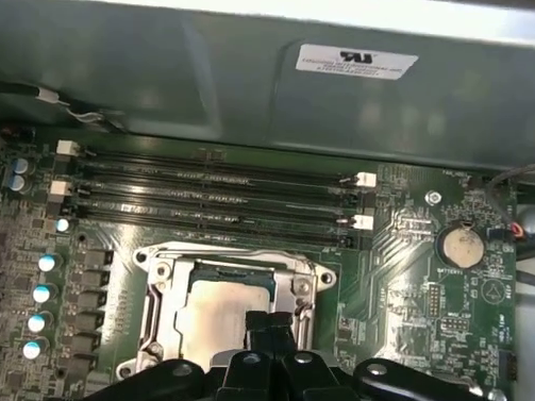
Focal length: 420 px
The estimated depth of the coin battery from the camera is 209 mm.
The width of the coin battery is 24 mm.
